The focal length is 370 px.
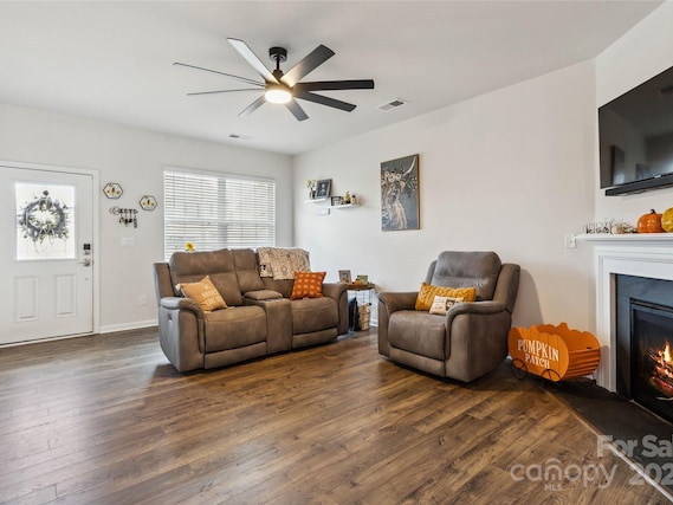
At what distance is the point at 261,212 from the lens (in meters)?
6.00

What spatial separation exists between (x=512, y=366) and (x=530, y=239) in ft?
3.79

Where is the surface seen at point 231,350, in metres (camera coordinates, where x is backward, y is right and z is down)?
(-3.30, -0.95, 0.88)

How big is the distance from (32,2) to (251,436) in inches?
116

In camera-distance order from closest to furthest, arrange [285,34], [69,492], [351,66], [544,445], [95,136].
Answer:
[69,492]
[544,445]
[285,34]
[351,66]
[95,136]

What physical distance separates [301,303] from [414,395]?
163 cm

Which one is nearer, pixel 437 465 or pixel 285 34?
pixel 437 465

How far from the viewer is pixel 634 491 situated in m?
1.63

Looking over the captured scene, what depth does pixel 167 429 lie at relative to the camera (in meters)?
2.22

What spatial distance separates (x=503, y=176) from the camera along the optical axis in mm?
3513

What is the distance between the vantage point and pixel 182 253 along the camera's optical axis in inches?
152

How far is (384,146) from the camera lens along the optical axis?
4681 mm

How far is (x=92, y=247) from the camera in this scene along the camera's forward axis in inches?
177

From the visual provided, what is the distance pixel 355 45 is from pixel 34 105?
3.63 metres

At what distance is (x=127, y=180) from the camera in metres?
4.73

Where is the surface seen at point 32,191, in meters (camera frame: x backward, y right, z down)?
(-4.14, -3.42, -0.69)

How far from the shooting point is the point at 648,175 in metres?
2.28

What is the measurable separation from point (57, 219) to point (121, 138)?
4.05ft

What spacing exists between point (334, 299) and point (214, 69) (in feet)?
8.36

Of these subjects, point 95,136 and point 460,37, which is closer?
point 460,37

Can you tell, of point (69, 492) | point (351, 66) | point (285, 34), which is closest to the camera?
point (69, 492)

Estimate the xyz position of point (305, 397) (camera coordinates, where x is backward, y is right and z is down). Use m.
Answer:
(-2.65, -0.22, 1.05)
